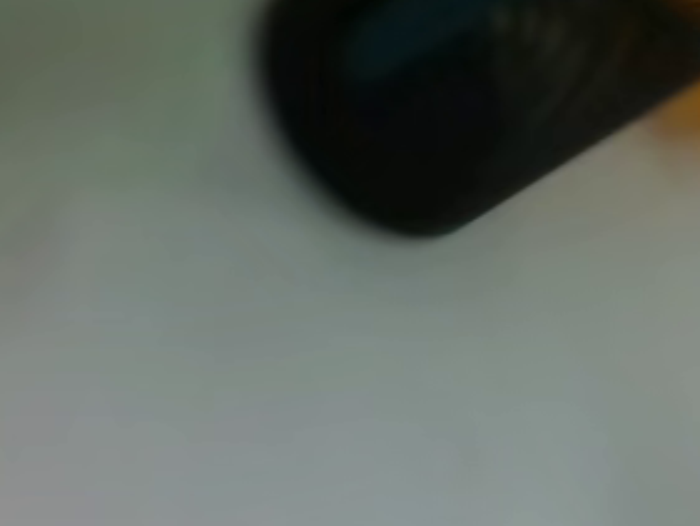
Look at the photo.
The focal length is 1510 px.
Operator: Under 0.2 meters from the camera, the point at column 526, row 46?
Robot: Nope.
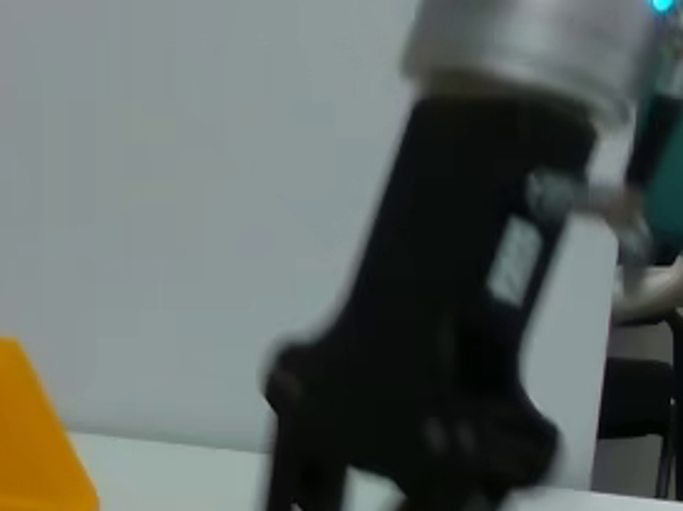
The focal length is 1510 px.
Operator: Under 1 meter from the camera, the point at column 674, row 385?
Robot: Nope.
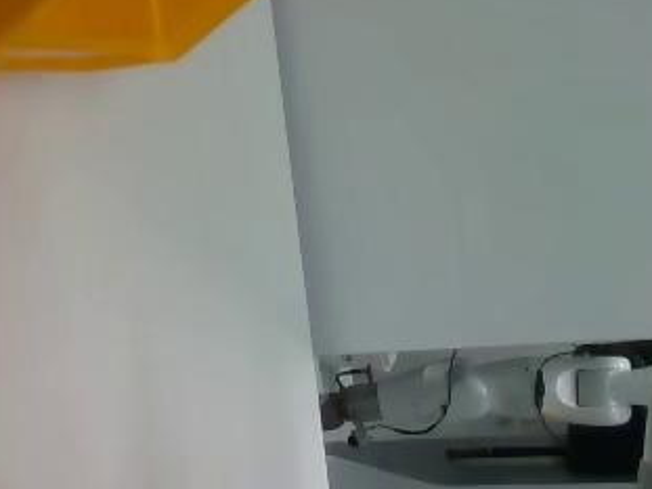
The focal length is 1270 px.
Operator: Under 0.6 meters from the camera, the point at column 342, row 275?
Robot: Nope.
